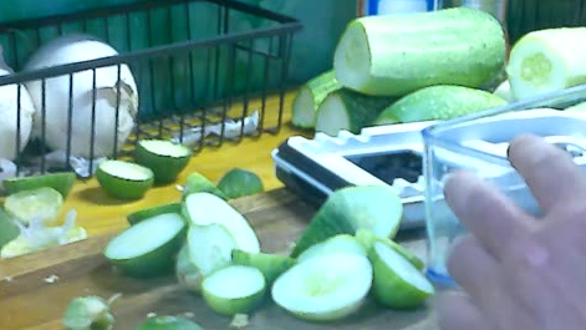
Please report the distance between the lens and the cucumber near column 419, row 51. Answer in a sentence. The camera's distance to the cucumber near column 419, row 51 comes out to 1.43 metres.
Please report the distance between the lens and the halved cucumber near column 353, row 214. Answer in a sentence. The camera's distance to the halved cucumber near column 353, row 214 comes out to 1.17 metres.
Please report the distance between the lens and the black wire basket near column 98, row 86. Answer in a sentence. The camera's distance to the black wire basket near column 98, row 86 comes out to 1.34 metres.
check: width of the cucumber near column 419, row 51 < 0.03 metres? No.
